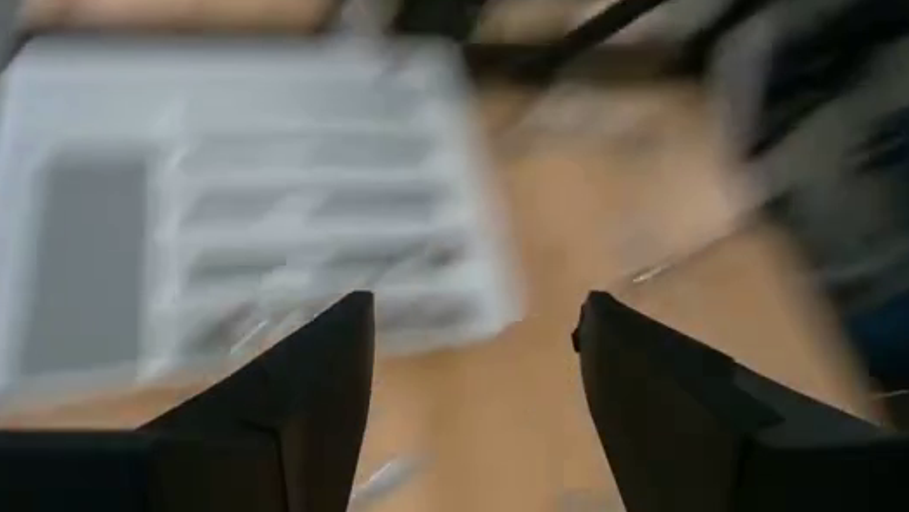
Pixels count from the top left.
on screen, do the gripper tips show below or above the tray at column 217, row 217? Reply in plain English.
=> The gripper tips appear below the tray at column 217, row 217 in the image.
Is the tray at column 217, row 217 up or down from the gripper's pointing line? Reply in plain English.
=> It's down.
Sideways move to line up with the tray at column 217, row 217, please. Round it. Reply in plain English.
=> 19 centimetres left to line up with the tray.
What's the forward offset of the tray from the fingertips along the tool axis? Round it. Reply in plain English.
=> Still 34 centimetres.
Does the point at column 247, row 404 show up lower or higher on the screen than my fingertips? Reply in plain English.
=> In the picture, the point at column 247, row 404 appears lower than the fingertips.
